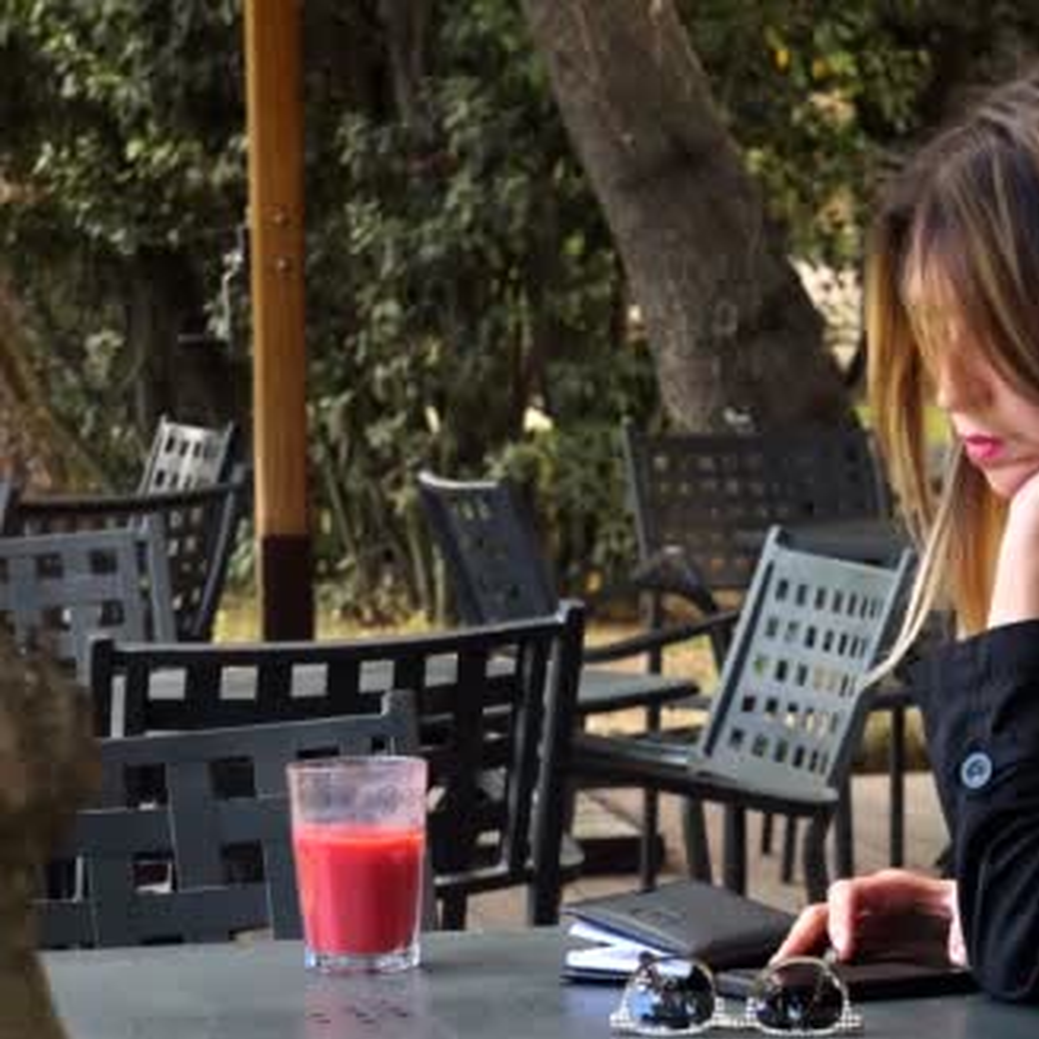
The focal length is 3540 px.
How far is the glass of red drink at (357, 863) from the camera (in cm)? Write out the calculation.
Opposite edges: (357, 755), (357, 970)
Real size ≈ 16.4 cm
Size in pixels = 970 − 755 = 215 px
Distance = focal length × real size / size in pixels = 3540 × 16.4 / 215 = 270.0 cm
